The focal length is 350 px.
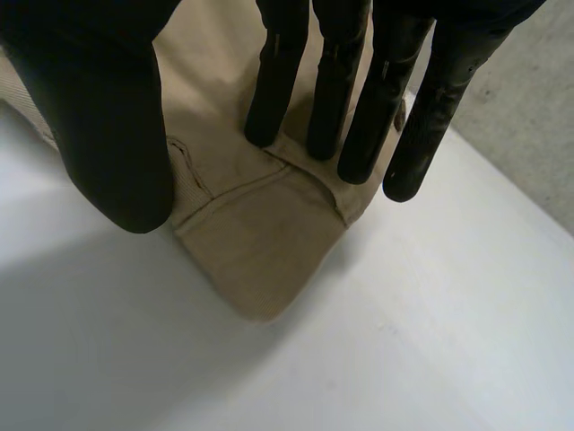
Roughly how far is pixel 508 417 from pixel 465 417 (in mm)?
33

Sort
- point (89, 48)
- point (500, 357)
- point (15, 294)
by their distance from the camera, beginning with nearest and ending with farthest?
point (89, 48), point (15, 294), point (500, 357)

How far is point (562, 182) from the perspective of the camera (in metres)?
0.55

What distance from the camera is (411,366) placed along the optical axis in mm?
149

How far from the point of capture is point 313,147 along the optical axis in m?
0.15

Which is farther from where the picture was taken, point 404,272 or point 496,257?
point 496,257

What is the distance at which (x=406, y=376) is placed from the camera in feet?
0.47

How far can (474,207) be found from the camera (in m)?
0.35

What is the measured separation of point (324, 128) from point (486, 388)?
0.14 meters

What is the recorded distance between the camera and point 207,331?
0.11 m

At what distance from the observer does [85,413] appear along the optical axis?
80 mm

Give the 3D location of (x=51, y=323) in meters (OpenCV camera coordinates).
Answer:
(-0.058, 0.028, 0.088)

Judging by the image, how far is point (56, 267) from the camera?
0.10 m

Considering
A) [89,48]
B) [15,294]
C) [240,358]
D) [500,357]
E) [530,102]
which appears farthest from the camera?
[530,102]

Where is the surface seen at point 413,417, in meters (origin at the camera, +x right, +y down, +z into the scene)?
(0.049, 0.077, 0.132)

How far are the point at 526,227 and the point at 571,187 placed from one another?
0.710 feet

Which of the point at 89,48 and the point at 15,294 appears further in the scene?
the point at 15,294

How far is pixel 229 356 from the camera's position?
0.11 m

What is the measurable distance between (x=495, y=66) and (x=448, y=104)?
22.40 inches

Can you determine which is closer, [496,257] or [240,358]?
[240,358]

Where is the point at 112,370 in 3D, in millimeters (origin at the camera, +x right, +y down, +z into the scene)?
(-43, 40, 88)

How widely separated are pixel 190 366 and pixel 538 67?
2.143 feet
